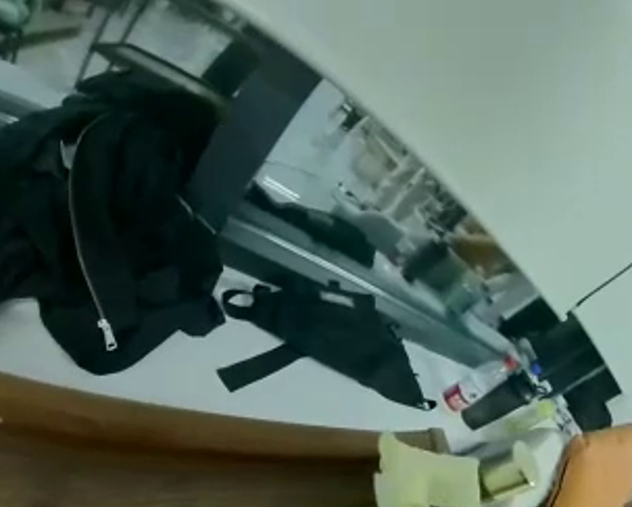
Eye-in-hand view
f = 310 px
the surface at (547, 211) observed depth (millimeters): 489
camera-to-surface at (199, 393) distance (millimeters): 391
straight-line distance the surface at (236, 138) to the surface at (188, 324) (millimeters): 257
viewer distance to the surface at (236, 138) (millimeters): 446
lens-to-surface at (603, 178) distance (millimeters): 448
